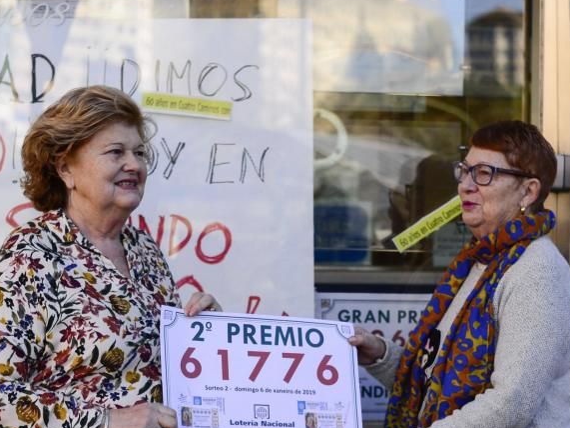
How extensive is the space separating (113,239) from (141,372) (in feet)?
1.19

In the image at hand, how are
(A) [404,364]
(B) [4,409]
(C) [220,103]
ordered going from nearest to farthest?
(B) [4,409] < (A) [404,364] < (C) [220,103]

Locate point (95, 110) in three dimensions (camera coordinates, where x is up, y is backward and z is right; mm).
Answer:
(260, -3209, -477)

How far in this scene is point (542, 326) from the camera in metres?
3.21

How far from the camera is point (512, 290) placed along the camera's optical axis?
10.8ft

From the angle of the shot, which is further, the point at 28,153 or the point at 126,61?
the point at 126,61

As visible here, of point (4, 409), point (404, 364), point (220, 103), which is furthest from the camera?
point (220, 103)

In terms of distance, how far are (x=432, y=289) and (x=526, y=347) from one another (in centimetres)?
115

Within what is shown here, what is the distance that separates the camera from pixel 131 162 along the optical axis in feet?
10.6

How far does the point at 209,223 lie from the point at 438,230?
79cm

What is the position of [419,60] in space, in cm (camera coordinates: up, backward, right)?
(53, -439, 46)

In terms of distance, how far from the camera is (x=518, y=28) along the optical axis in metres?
4.41

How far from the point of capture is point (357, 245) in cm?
433

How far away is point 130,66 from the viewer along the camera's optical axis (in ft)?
13.9

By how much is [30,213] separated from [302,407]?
4.36 ft

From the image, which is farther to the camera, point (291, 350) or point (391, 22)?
point (391, 22)

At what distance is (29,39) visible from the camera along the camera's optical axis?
4251mm

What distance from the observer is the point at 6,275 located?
3.04 metres

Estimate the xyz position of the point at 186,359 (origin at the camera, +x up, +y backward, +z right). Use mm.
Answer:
(-371, -3258, -252)

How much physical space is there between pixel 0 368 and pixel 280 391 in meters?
0.77

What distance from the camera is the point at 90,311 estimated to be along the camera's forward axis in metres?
3.07

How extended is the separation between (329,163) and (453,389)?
1260 mm

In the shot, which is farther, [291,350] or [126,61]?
[126,61]
